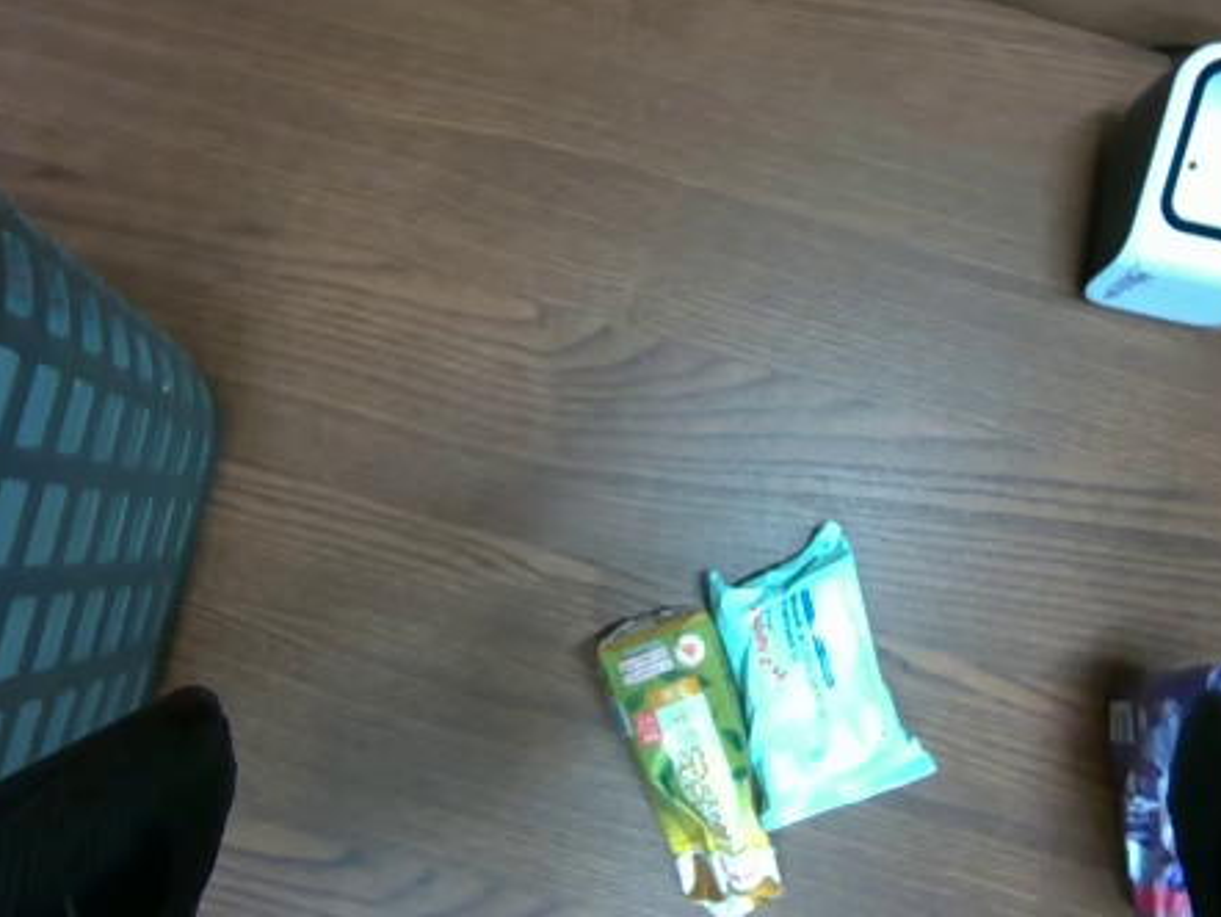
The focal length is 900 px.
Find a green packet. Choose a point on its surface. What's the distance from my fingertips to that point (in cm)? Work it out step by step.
Where the fingertips would meet: pixel (679, 741), depth ~ 9.5 cm
Green packet: pixel (661, 653), depth ~ 41.5 cm
Forward = object depth - fingertip depth = 41.5 - 9.5 = 32.0 cm
Right of the fingertips ~ -1.1 cm
Down from the fingertips ~ 7.2 cm
Total distance = sqrt(forward**2 + right**2 + down**2) = sqrt(32.0**2 + (-1.1)**2 + 7.2**2) = 32.8 cm
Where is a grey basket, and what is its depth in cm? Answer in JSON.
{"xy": [9, 415], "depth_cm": 25.2}
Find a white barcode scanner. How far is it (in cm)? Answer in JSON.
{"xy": [1219, 156], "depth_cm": 44.0}
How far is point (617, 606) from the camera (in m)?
0.46
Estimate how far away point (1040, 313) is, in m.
0.50
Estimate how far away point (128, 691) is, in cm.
38.6
